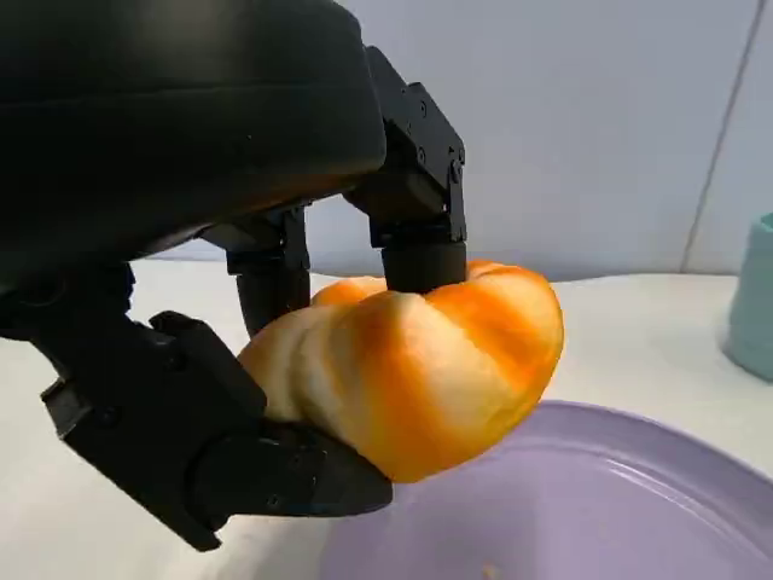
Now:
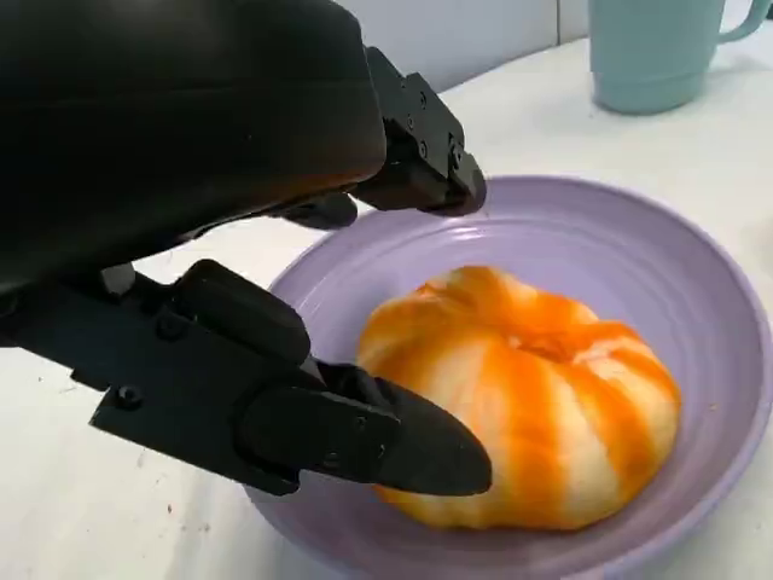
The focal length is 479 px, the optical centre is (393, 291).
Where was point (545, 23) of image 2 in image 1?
[673, 254]
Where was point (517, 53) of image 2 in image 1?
[639, 271]
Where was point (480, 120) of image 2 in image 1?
[599, 328]
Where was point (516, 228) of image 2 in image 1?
[645, 478]
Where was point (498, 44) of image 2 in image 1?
[624, 258]
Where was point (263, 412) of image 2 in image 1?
on the gripper
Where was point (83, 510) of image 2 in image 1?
out of view
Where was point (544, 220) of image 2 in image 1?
[678, 481]
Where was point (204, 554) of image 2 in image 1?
out of view
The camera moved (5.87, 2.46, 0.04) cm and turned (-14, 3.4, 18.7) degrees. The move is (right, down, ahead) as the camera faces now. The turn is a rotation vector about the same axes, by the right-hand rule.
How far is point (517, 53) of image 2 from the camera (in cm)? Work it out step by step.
Same point in image 1: (639, 271)
Lens distortion: small
Corrected for the turn = (639, 271) rotated by (14, -3.4, -18.7) degrees = (579, 77)
Shift in x = 579 - 517 = 62 px
Pixels from centre = 579 - 393 = 186 px
Depth = (focal length * move right - pixels from centre * move ahead) / shift = (479 * 5.87 - 186 * 0.04) / 62 = (2811.73 - 7.44) / 62 = 2804.29 / 62 = 45.2 cm
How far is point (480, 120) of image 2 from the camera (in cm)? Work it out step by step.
Same point in image 1: (599, 328)
Lens distortion: small
Corrected for the turn = (599, 328) rotated by (14, -3.4, -18.7) degrees = (554, 148)
Shift in x = 554 - 480 = 74 px
Pixels from centre = 554 - 393 = 161 px
Depth = (focal length * move right - pixels from centre * move ahead) / shift = (479 * 5.87 - 161 * 0.04) / 74 = (2811.73 - 6.44) / 74 = 2805.29 / 74 = 37.9 cm
